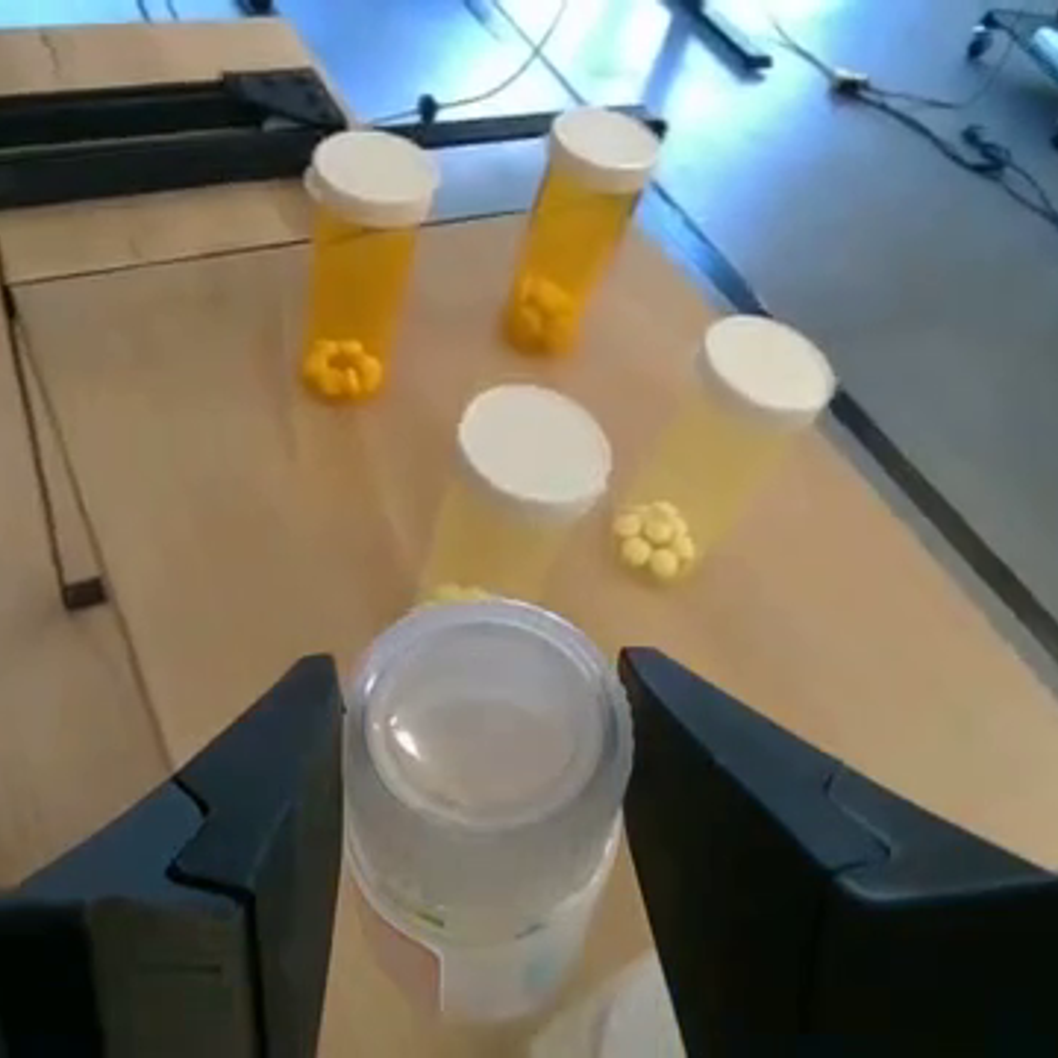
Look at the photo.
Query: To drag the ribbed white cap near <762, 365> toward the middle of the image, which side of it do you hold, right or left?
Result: left
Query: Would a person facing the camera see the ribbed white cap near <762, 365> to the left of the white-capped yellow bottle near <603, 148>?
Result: yes
